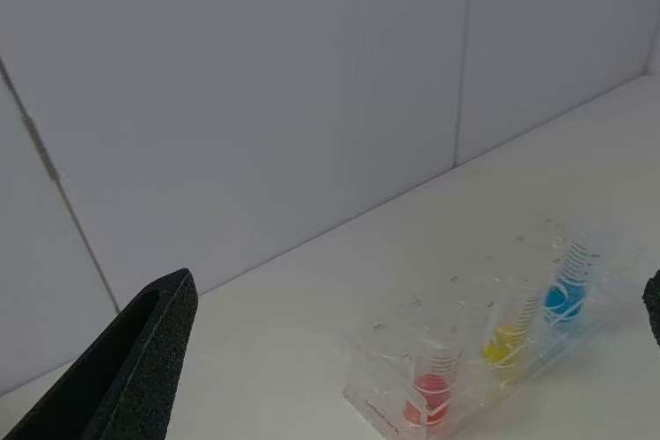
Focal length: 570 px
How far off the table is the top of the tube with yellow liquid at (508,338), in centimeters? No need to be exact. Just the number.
7

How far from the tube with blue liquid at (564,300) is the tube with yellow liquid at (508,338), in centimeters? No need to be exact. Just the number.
6

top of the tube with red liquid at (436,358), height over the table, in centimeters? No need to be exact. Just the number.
7

